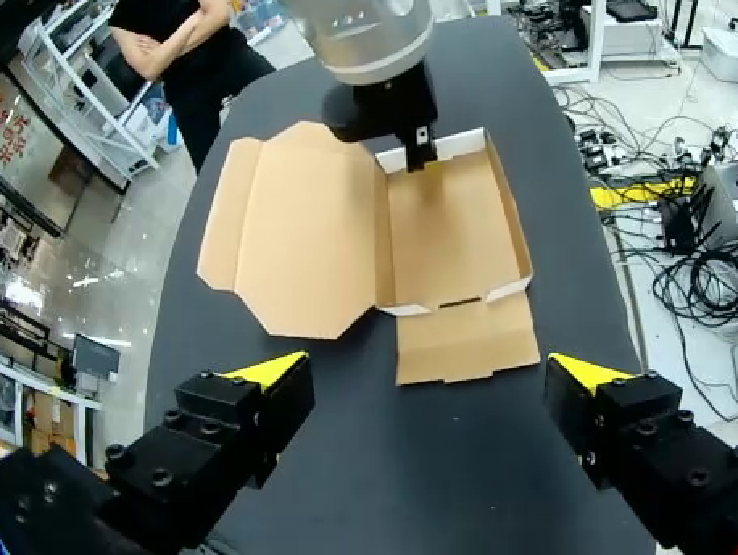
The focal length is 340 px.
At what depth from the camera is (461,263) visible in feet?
1.154

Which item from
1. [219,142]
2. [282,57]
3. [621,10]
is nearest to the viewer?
[219,142]

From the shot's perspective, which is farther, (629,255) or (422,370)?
(629,255)

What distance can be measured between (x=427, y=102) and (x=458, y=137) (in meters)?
0.122

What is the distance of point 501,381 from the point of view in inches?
11.56

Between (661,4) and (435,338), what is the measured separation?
7.883 ft

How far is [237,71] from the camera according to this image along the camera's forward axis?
1.055 meters

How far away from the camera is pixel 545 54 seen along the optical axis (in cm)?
136.1

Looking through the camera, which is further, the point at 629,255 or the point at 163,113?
the point at 163,113

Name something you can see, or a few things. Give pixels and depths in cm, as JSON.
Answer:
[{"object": "box", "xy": [451, 237], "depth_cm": 36.8}]

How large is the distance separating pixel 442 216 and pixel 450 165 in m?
0.078

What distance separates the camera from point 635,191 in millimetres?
929

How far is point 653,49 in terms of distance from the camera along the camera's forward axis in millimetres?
1016

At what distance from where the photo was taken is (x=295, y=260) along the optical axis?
1.131 ft

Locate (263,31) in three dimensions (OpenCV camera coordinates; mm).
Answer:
(-1292, -2578, 2881)

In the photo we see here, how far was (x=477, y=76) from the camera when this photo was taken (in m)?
0.459

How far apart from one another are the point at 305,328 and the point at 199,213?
0.398m

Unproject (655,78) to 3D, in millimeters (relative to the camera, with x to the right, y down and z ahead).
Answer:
(1479, -1034, 1083)
